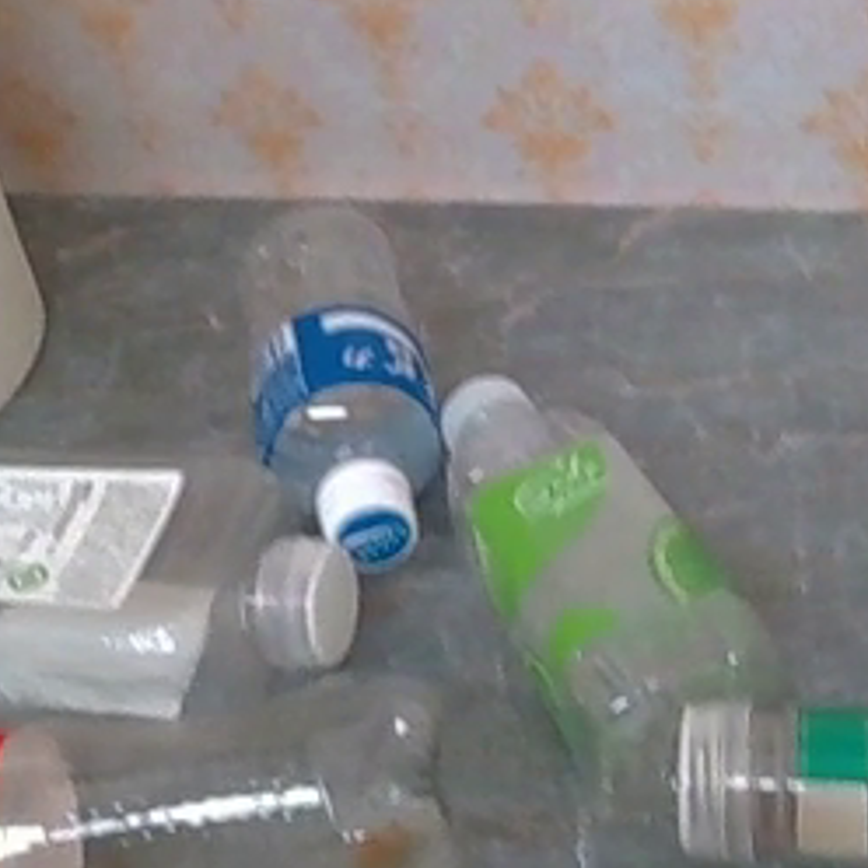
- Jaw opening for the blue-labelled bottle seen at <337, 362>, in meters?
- 0.060 meters
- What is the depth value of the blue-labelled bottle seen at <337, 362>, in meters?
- 0.457 meters
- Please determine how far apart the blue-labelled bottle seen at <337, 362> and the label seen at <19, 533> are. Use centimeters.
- 11.8 centimeters
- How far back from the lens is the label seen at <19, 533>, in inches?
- 17.4 inches
